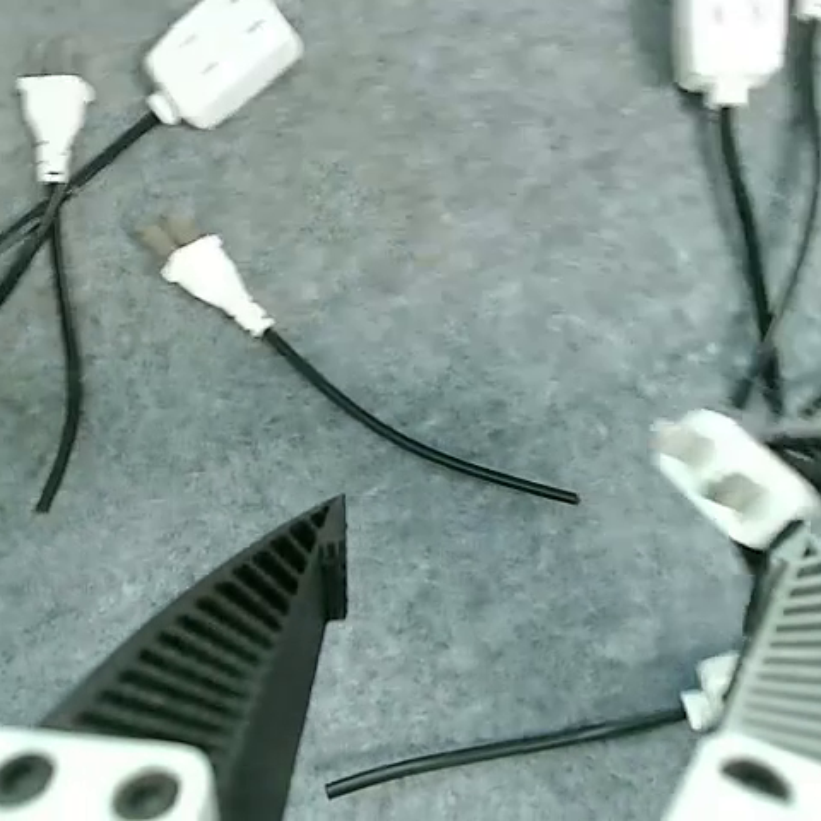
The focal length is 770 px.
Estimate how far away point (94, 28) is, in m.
0.29
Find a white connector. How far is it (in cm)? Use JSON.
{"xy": [53, 98], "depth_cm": 28.1}
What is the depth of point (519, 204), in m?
0.27
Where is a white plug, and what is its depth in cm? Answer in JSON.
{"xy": [224, 52], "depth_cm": 26.4}
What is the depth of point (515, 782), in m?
0.28
